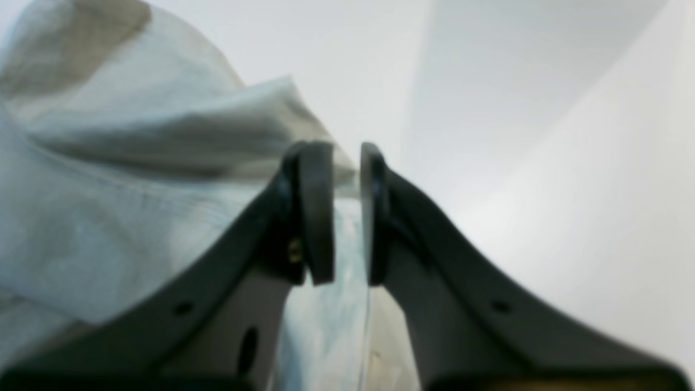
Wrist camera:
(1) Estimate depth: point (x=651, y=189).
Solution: Roughly 24.0 centimeters
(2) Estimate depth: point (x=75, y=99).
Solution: Roughly 15.6 centimeters
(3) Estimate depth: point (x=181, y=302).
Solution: Roughly 5.9 centimeters
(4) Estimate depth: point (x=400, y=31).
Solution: Roughly 20.2 centimeters
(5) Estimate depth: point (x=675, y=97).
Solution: Roughly 24.1 centimeters
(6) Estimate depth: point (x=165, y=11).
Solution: Roughly 17.6 centimeters
